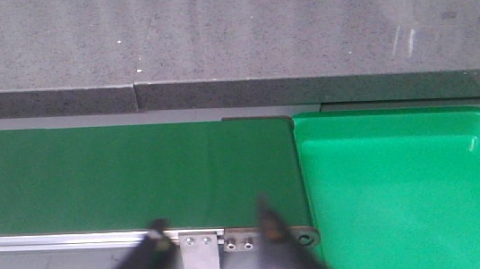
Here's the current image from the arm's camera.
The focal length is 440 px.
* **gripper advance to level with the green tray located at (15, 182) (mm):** 292
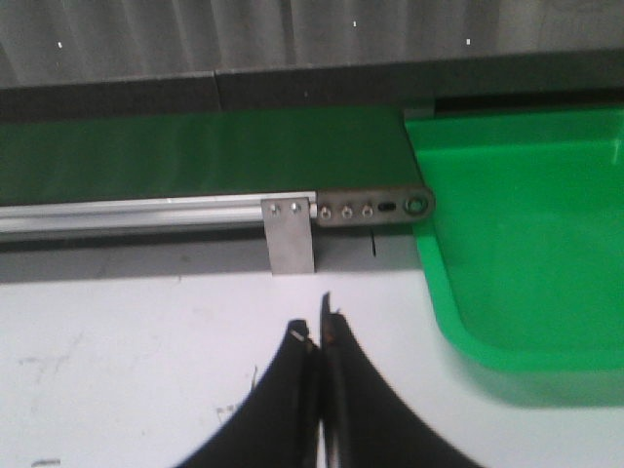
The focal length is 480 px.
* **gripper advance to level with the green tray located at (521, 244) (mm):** 252
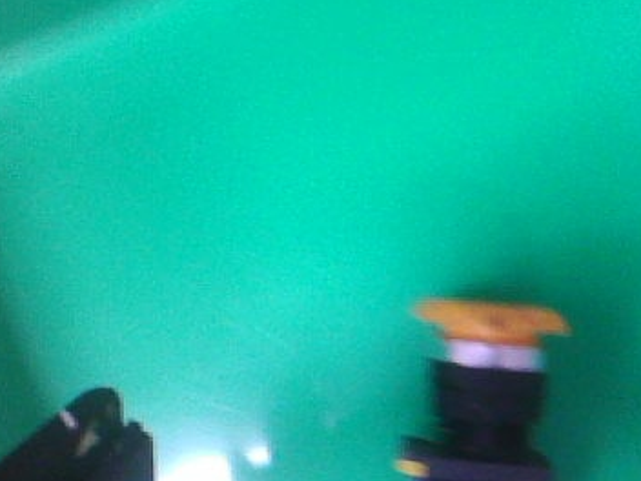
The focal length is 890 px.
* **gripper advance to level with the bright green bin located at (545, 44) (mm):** 163
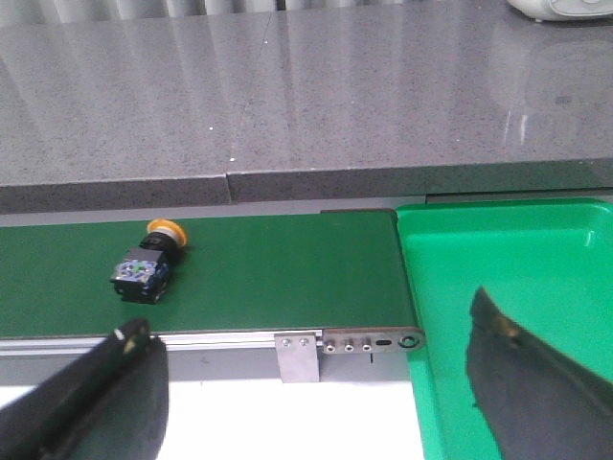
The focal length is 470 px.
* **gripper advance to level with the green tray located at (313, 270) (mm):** 288
